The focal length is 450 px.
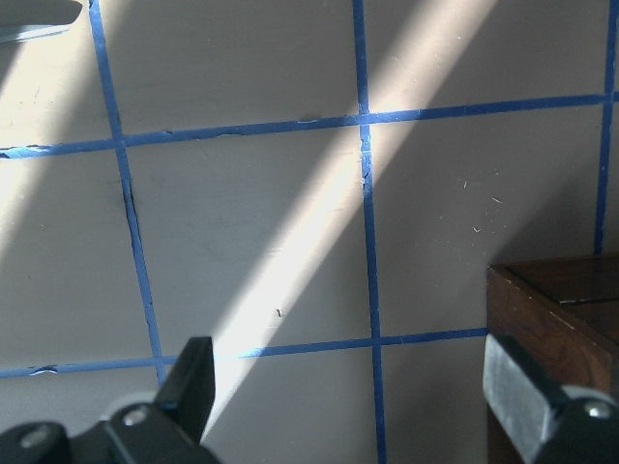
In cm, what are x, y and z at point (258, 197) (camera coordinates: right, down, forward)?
(-5.9, -3.3, 45.5)

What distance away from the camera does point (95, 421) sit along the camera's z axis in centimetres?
51.1

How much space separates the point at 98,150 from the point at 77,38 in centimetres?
10.3

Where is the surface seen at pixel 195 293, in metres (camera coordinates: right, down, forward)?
(-0.128, 0.066, 0.478)

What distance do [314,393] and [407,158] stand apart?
0.279 meters

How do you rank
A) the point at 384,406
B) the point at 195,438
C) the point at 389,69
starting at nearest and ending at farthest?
the point at 195,438, the point at 389,69, the point at 384,406

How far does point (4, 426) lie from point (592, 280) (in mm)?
639

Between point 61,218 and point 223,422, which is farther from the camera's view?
point 223,422

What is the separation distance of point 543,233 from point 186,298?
38.0cm

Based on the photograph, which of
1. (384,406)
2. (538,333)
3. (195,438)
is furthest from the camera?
(384,406)

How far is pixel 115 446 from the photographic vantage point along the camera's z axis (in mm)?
89

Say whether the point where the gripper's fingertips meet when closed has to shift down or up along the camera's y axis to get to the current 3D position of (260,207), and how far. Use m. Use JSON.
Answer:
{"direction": "up", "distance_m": 0.062}

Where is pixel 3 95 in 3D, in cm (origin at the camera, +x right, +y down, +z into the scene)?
(-29.8, -12.8, 42.6)

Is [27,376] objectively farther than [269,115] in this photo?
Yes

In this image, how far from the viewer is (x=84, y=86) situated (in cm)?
42.6

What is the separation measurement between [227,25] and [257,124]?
0.302 ft

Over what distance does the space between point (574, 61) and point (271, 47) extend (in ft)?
0.951

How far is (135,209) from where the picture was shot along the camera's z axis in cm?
45.5

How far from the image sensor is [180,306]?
481 mm

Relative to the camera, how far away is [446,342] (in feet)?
1.633

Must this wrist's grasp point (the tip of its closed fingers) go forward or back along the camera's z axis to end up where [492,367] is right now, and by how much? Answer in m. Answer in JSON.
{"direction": "back", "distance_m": 0.022}

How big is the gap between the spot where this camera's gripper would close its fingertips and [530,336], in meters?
0.303

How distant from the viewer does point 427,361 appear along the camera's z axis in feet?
1.649

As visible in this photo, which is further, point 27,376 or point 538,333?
point 27,376

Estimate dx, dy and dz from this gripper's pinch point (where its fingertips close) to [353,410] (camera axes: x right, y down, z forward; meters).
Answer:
(0.030, 0.167, 0.356)

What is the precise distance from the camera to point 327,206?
0.459 m

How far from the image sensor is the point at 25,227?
0.456m
